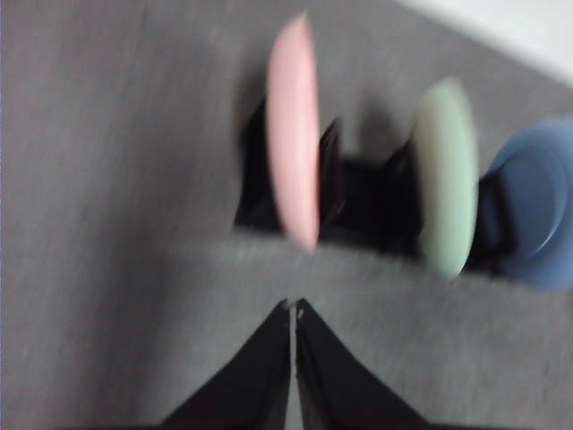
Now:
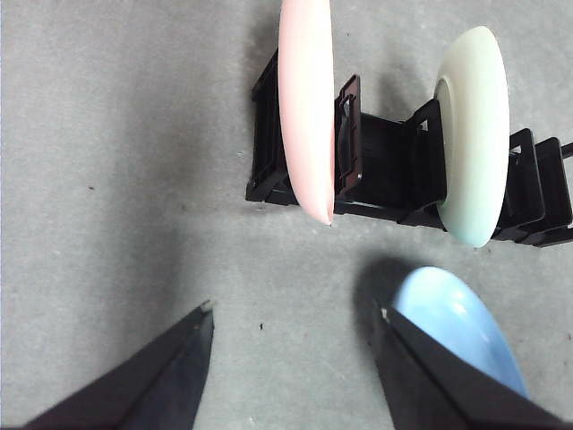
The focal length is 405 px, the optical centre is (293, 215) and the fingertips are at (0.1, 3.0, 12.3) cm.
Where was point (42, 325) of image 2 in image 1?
[31, 335]
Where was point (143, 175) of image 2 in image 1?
[137, 200]
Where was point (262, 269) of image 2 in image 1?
[249, 291]
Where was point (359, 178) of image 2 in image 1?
[342, 211]
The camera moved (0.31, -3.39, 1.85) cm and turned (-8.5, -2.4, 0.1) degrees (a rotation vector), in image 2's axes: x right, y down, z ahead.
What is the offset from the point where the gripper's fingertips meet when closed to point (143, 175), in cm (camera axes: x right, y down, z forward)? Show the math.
Same point in image 1: (137, 200)
Lens distortion: small
Corrected for the turn = (137, 200) rotated by (8.5, 2.4, -0.1) degrees = (154, 140)
Shift in y = 140 - 175 = -35 px
Pixels from centre = 140 - 215 = -75 px
Depth = (focal length * move down - pixels from centre * move ahead) / shift = (405 * (-3.39) - (-75) * 1.85) / (-35) = (-1372.95 - (-138.75)) / (-35) = -1234.2 / (-35) = 35.3 cm
Right of the camera = (x - centre x) * depth / focal length = (143 - 293) * 35.3 / 405 = -13.1 cm
Down from the camera = (y - centre y) * depth / focal length = (175 - 215) * 35.3 / 405 = -3.5 cm
Offset = (right, down, depth) - fingertips = (-13.1, -3.5, 35.3) - (0.1, 3.0, 12.3) = (-13.2, -6.5, 23.0) cm
Would the fingertips close on that exact spot? no
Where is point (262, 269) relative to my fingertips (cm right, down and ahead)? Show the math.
Same point in image 1: (249, 291)
Lens distortion: small
Corrected for the turn = (249, 291) rotated by (8.5, 2.4, -0.1) degrees = (267, 230)
Shift in y = 230 - 269 = -39 px
Pixels from centre = 230 - 215 = 15 px
Depth = (focal length * move down - pixels from centre * move ahead) / shift = (405 * (-3.39) - 15 * 1.85) / (-39) = (-1372.95 - 27.75) / (-39) = -1400.7 / (-39) = 35.9 cm
Right of the camera = (x - centre x) * depth / focal length = (262 - 293) * 35.9 / 405 = -2.7 cm
Down from the camera = (y - centre y) * depth / focal length = (269 - 215) * 35.9 / 405 = 4.8 cm
Offset = (right, down, depth) - fingertips = (-2.7, 4.8, 35.9) - (0.1, 3.0, 12.3) = (-2.8, 1.8, 23.6) cm
Would the fingertips close on that exact spot? no
